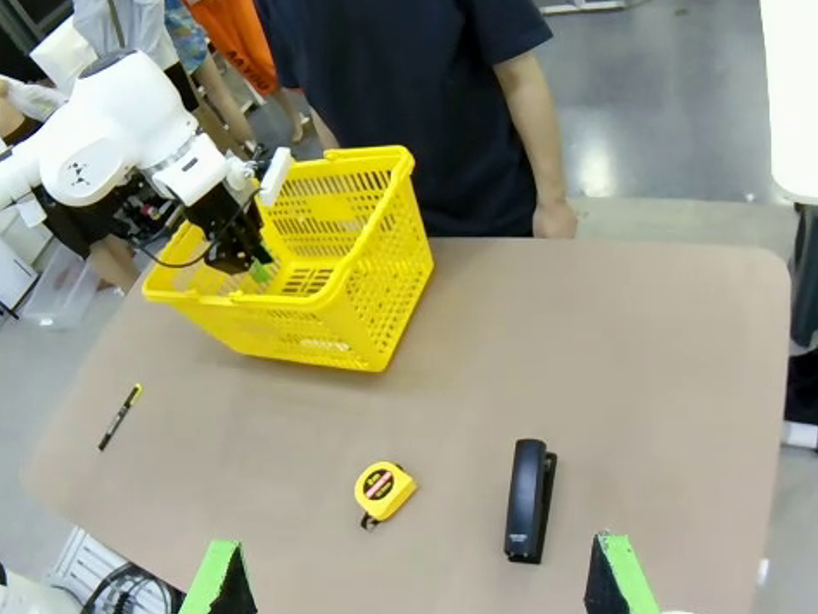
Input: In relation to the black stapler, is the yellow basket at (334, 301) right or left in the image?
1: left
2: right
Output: 1
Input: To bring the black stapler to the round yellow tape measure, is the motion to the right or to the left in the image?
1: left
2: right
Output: 1
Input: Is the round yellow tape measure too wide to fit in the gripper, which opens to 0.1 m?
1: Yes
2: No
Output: 2
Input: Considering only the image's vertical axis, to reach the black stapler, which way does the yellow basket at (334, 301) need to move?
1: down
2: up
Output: 1
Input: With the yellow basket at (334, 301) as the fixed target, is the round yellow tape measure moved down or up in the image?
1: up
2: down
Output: 1
